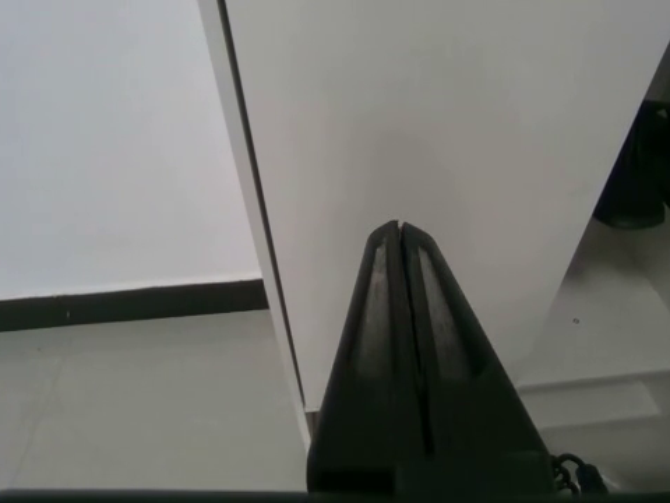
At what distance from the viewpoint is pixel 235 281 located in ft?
2.42

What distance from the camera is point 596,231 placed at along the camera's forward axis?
2.204 feet

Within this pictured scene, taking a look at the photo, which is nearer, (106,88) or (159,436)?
(106,88)

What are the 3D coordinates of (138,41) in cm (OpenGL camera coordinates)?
(-20.4, 21.9, -49.1)

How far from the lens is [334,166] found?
276 mm

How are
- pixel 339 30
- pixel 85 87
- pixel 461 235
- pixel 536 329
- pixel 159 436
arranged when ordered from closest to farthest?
pixel 339 30 < pixel 461 235 < pixel 536 329 < pixel 85 87 < pixel 159 436

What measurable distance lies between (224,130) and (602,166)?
420 mm

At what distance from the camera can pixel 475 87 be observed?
250 mm

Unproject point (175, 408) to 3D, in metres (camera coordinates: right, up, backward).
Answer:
(-0.232, -0.229, -0.676)

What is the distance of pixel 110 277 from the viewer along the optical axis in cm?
72.2

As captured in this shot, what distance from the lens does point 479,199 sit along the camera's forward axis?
305 mm

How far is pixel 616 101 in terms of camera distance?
26.4cm

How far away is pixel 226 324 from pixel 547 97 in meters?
0.63

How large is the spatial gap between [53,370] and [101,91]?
0.45 meters

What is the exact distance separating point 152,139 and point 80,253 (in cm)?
23.8

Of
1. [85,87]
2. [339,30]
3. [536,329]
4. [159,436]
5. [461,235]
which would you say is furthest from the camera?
[159,436]

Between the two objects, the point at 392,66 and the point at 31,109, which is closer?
the point at 392,66

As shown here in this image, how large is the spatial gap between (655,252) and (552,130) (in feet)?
1.48

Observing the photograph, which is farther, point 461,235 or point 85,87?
point 85,87

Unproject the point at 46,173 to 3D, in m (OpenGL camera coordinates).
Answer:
(-0.362, 0.097, -0.597)

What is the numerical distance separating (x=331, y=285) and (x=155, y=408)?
465 millimetres

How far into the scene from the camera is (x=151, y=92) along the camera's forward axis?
0.53 meters

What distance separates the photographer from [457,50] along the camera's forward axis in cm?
23.5
